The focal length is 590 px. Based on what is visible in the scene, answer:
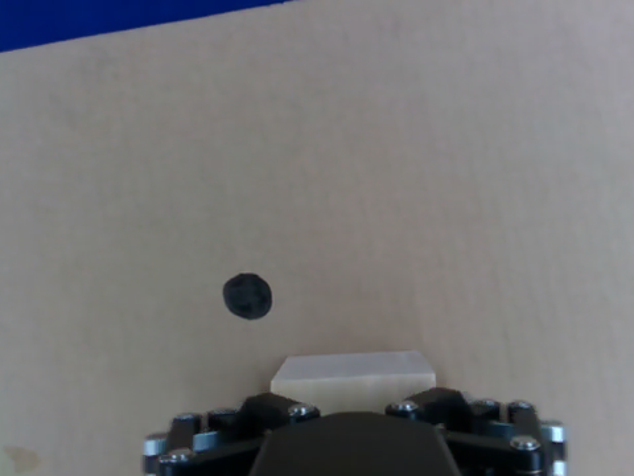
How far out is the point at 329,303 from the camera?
0.275m

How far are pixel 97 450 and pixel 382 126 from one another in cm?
19.6

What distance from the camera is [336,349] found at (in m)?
0.273

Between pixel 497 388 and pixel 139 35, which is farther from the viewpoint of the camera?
pixel 139 35

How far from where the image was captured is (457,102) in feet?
0.917

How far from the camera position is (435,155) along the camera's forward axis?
10.95 inches

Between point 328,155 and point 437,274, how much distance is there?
0.076m

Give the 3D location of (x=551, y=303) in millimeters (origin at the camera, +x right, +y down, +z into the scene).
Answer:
(109, 30, 270)

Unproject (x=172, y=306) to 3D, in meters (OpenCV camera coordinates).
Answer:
(-0.066, 0.031, 0.278)

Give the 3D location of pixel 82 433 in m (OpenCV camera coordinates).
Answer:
(-0.105, 0.087, 0.275)

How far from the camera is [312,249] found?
0.909 ft

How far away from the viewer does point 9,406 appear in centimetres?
27.8

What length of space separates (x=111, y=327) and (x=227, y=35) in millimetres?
146

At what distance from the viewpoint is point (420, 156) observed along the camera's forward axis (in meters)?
0.278

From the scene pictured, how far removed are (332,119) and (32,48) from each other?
0.144 meters

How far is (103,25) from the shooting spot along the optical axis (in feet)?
0.957

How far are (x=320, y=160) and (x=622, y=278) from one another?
5.96 inches

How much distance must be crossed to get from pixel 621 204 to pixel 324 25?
0.163 metres

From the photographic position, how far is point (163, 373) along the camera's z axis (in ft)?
0.904
